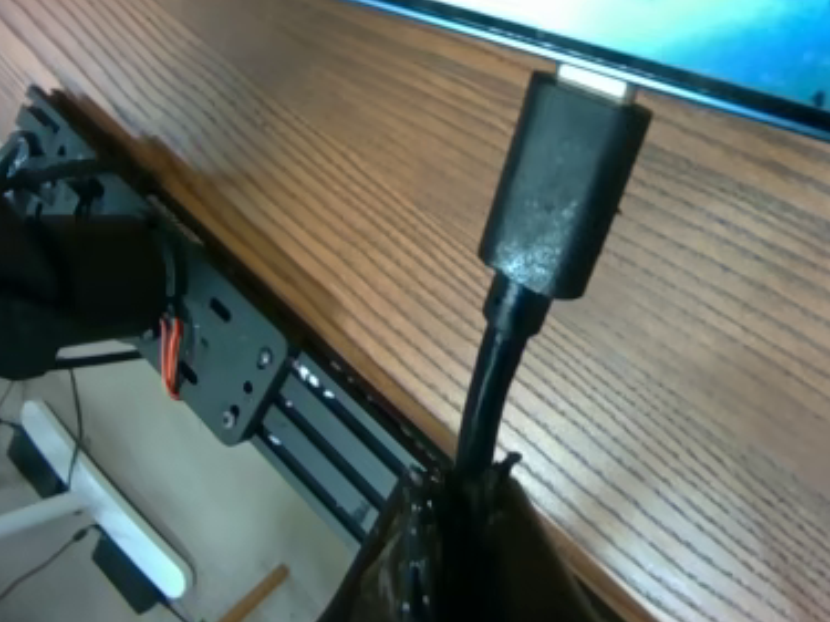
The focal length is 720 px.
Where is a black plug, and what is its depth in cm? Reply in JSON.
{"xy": [581, 131], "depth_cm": 7.3}
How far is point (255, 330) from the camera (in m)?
0.343
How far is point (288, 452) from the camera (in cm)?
35.1
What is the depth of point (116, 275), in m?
0.324
